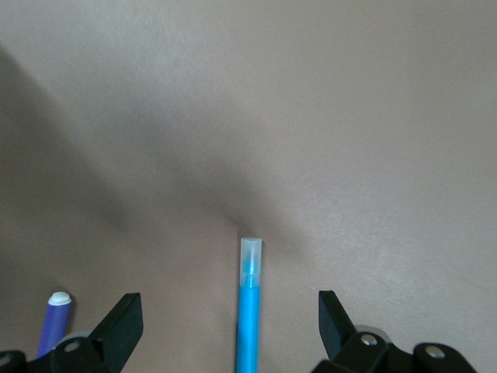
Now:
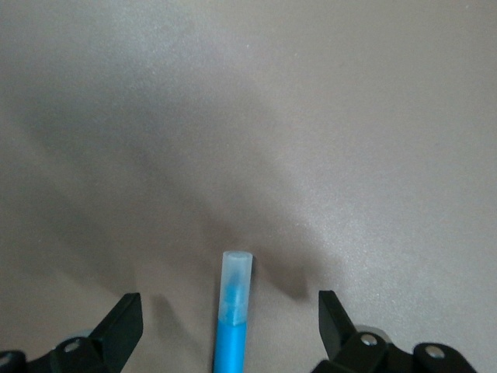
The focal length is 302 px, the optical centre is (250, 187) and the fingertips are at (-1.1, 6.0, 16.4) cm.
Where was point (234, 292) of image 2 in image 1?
[250, 265]
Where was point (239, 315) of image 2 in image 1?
[254, 281]
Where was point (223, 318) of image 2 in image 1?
[242, 284]
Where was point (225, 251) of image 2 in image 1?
[242, 237]
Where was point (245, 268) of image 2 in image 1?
[256, 248]
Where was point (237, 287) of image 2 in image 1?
[252, 261]
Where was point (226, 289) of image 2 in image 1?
[244, 263]
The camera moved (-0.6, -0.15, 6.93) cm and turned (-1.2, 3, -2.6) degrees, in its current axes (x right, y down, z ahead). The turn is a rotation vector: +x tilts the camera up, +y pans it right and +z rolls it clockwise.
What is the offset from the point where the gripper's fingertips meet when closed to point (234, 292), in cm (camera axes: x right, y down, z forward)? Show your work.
Same point in image 1: (250, 265)
Lens distortion: small
Corrected for the turn = (250, 265) rotated by (1.2, -3, 2.6) degrees = (231, 258)
Disparity in y = 258 − 292 = -34 px
Pixels from centre = 258 − 187 = 71 px
Depth = (focal length × move down − pixels from centre × move ahead) / disparity = (302 × (-0.15) − 71 × 6.93) / (-34) = (-45.3 − 492.03) / (-34) = -537.33 / (-34) = 15.8 cm
Right of the camera = (x − centre x) × depth / focal length = (234 − 250) × 15.8 / 302 = -0.8 cm
Down from the camera = (y − centre y) × depth / focal length = (292 − 187) × 15.8 / 302 = 5.5 cm
Offset = (right, down, depth) − fingertips = (-0.8, 5.5, 15.8) − (-1.1, 6.0, 16.4) = (0.3, -0.5, -0.6) cm
If I closed now, would that point be between the fingertips? yes
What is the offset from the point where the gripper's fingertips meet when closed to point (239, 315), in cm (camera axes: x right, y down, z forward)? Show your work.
Same point in image 1: (254, 281)
Lens distortion: small
Corrected for the turn = (254, 281) rotated by (1.2, -3, 2.6) degrees = (234, 274)
Disparity in y = 274 − 315 = -41 px
Pixels from centre = 274 − 187 = 87 px
Depth = (focal length × move down − pixels from centre × move ahead) / disparity = (302 × (-0.15) − 87 × 6.93) / (-41) = (-45.3 − 602.91) / (-41) = -648.21 / (-41) = 15.8 cm
Right of the camera = (x − centre x) × depth / focal length = (239 − 250) × 15.8 / 302 = -0.6 cm
Down from the camera = (y − centre y) × depth / focal length = (315 − 187) × 15.8 / 302 = 6.7 cm
Offset = (right, down, depth) − fingertips = (-0.6, 6.7, 15.8) − (-1.1, 6.0, 16.4) = (0.5, 0.7, -0.6) cm
If I closed now, would that point be between the fingertips? yes
